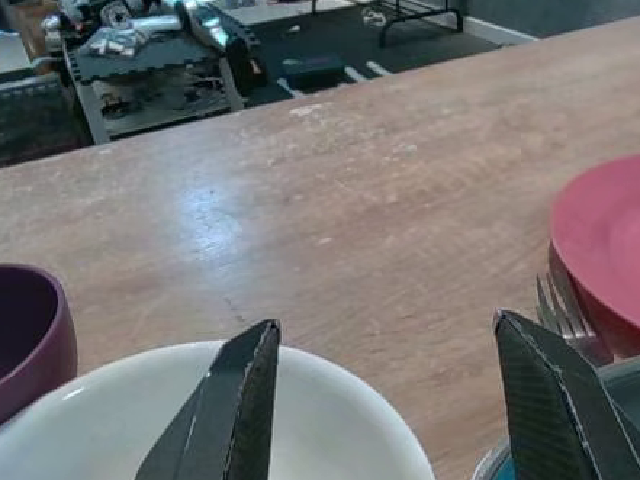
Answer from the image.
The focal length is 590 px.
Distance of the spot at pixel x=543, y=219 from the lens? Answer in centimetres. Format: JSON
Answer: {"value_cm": 35.3}
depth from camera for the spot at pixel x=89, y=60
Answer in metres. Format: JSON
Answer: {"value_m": 1.663}
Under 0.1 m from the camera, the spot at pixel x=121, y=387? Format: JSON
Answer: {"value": false}
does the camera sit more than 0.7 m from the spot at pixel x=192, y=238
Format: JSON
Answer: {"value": false}
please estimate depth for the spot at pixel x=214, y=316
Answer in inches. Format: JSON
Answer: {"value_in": 12.2}
